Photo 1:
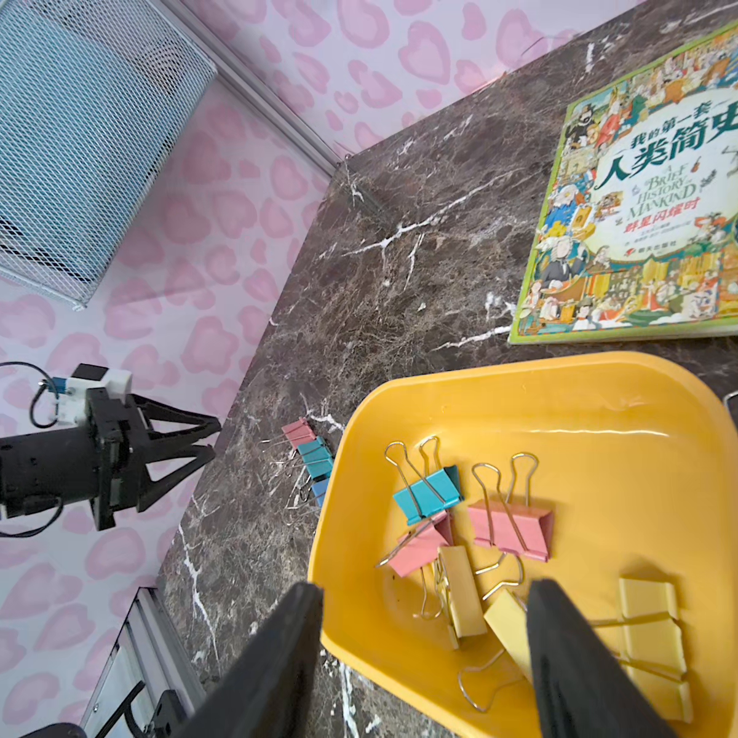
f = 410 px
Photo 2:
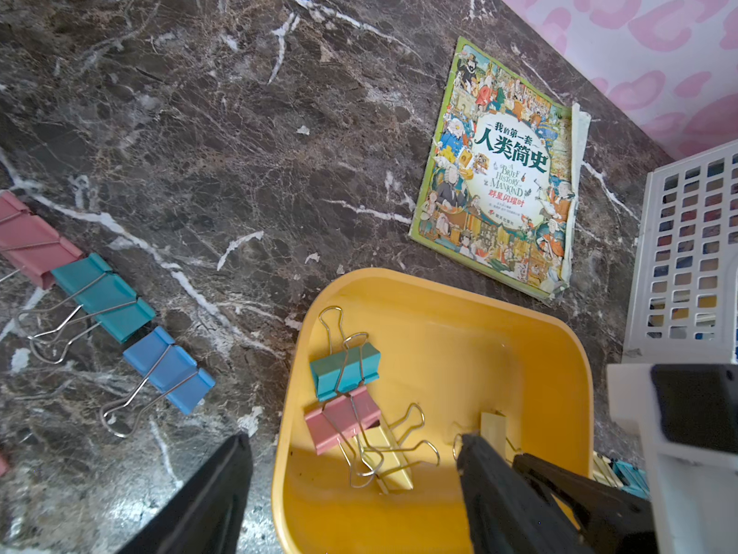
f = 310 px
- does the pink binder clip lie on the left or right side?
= left
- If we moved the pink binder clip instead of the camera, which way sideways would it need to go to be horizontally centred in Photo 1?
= left
